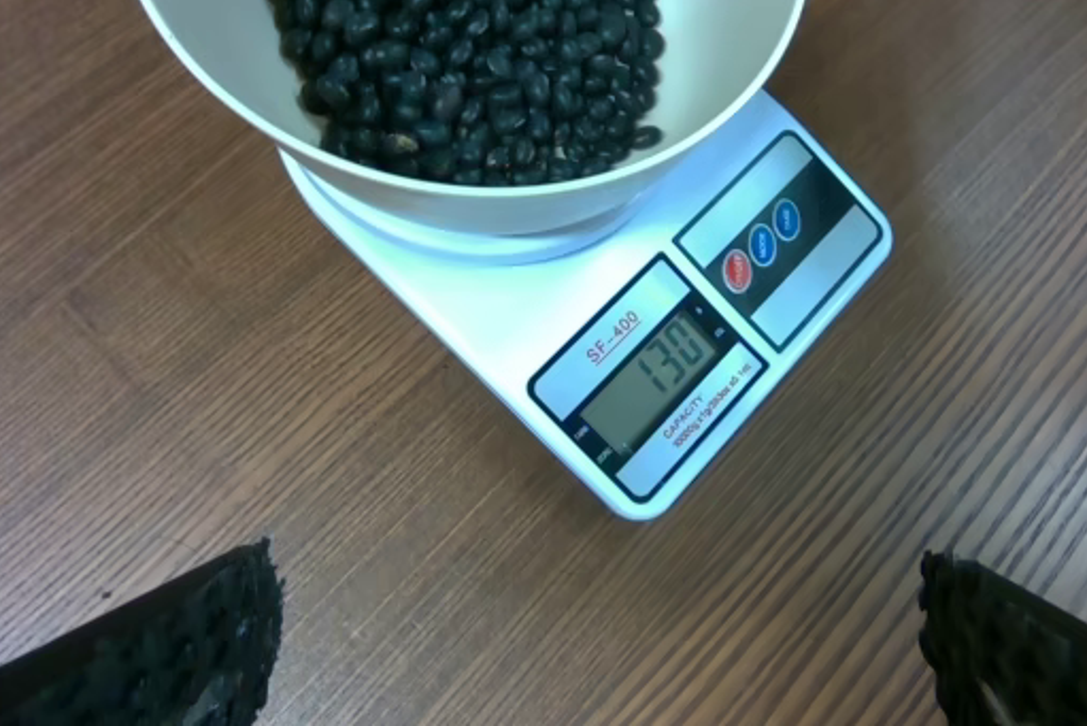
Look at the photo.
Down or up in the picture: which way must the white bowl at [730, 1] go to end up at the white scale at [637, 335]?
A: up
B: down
B: down
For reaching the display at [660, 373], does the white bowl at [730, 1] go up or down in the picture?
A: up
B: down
B: down
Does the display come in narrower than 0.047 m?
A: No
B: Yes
B: Yes
